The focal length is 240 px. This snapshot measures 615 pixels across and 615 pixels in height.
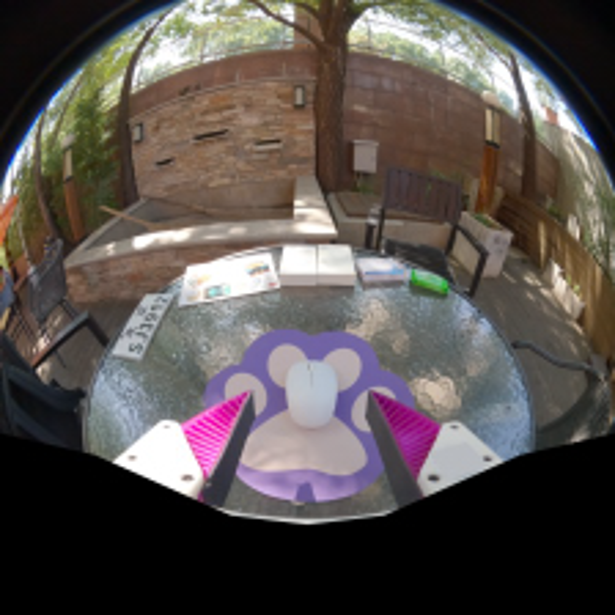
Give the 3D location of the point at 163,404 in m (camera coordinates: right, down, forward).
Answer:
(-0.206, 0.140, 0.276)

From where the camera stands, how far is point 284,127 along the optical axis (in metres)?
2.281

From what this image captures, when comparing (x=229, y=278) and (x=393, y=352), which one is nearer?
(x=393, y=352)

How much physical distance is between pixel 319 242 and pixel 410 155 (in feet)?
8.625

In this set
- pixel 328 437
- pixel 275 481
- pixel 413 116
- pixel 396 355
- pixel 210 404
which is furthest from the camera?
pixel 413 116

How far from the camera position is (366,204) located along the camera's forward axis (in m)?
2.420

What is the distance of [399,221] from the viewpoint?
2183 mm

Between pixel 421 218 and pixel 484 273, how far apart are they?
2.930ft

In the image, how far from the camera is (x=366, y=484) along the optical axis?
0.207 m

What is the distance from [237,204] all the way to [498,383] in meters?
3.293

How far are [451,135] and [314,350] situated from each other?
3.912 m

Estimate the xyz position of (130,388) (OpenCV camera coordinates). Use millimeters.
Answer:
(-283, 131, 286)

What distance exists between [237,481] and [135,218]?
3420 millimetres

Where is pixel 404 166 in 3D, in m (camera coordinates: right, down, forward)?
(1.384, -2.003, 2.792)

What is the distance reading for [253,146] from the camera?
2.429 m

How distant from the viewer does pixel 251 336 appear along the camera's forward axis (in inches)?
14.95

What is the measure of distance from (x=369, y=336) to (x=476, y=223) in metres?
2.113

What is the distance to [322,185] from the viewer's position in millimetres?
2714

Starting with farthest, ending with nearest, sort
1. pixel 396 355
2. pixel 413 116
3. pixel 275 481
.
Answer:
pixel 413 116 > pixel 396 355 > pixel 275 481

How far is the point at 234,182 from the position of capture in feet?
8.958

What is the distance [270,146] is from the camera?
2.445 m

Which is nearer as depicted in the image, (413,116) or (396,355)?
(396,355)

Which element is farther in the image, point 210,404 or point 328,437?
point 210,404
